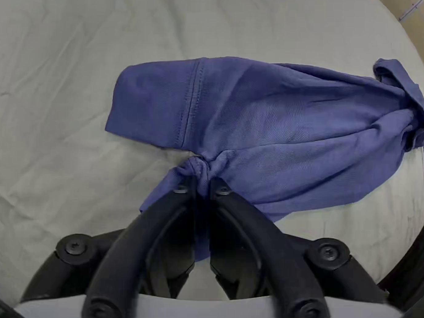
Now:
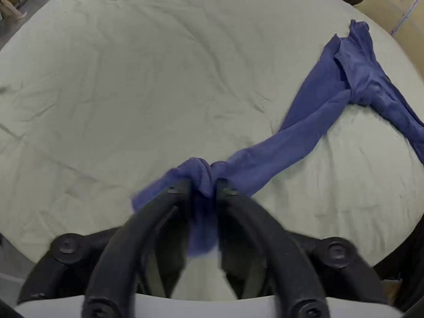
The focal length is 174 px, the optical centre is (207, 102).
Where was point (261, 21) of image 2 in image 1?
out of view
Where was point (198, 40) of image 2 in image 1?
out of view
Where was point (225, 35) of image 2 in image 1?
out of view
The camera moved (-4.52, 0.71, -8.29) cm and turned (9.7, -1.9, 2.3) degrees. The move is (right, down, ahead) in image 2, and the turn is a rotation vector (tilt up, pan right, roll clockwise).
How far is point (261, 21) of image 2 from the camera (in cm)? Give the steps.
Same point in image 1: out of view, so can't triangulate
Depth by eye ≈ 33.8 cm
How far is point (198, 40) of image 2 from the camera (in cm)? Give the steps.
Same point in image 1: out of view, so can't triangulate
Depth by eye ≈ 27.0 cm
